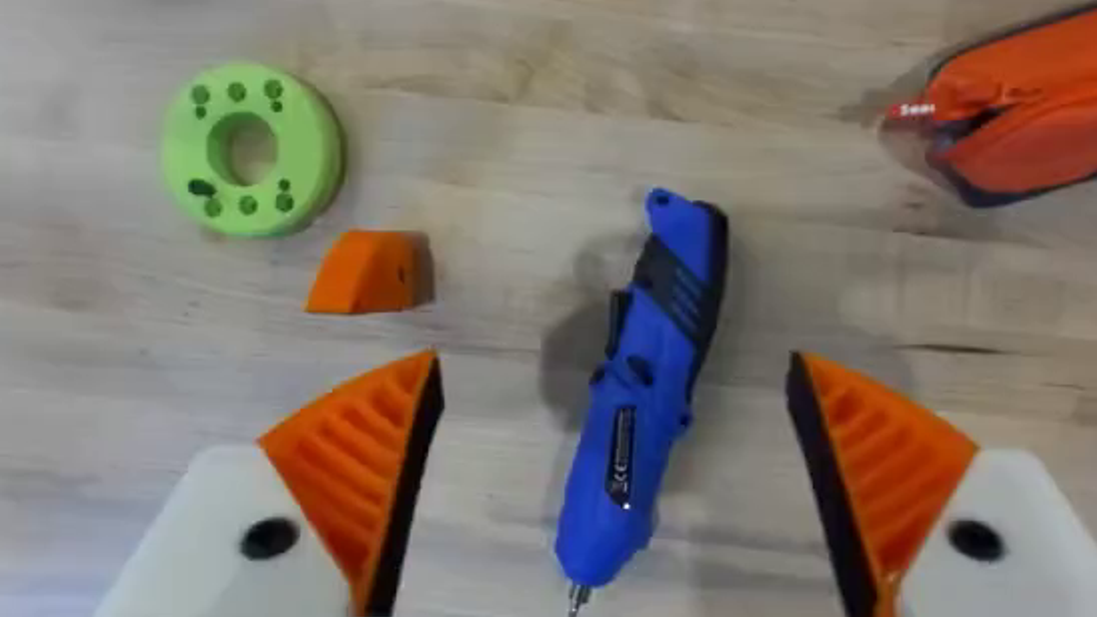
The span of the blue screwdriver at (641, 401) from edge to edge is five centimetres.
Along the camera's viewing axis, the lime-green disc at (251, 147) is thirty-nine centimetres out.
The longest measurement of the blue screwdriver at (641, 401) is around twenty centimetres.
